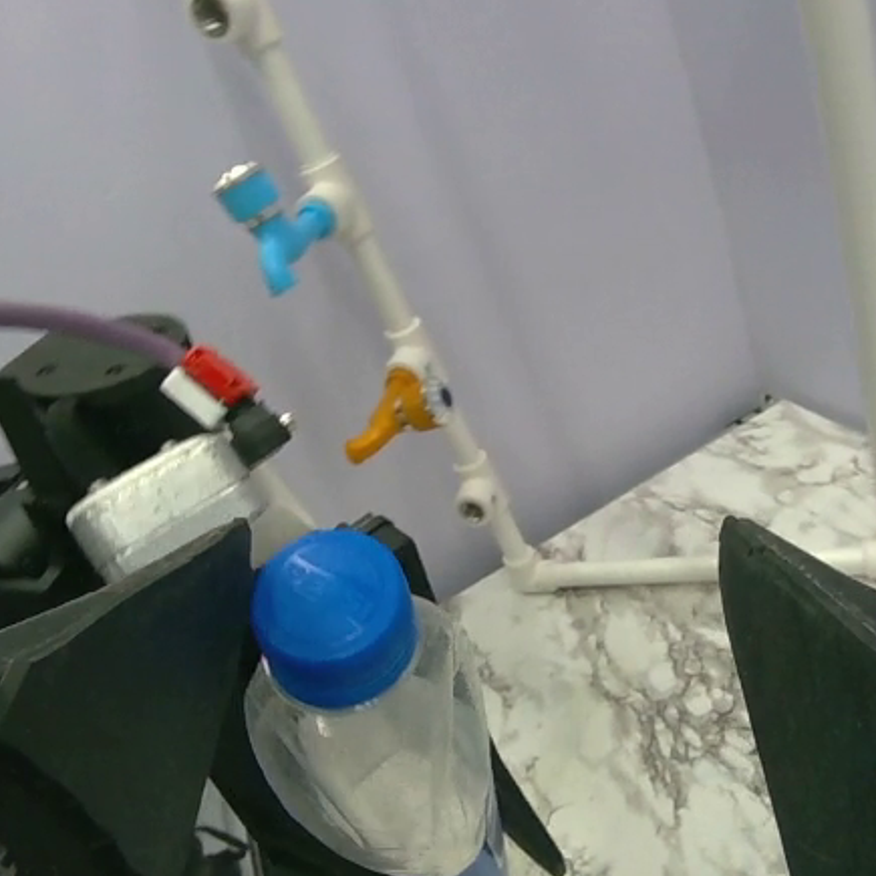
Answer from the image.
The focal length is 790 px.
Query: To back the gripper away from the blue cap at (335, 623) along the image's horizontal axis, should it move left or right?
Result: right
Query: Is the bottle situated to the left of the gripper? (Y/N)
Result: Y
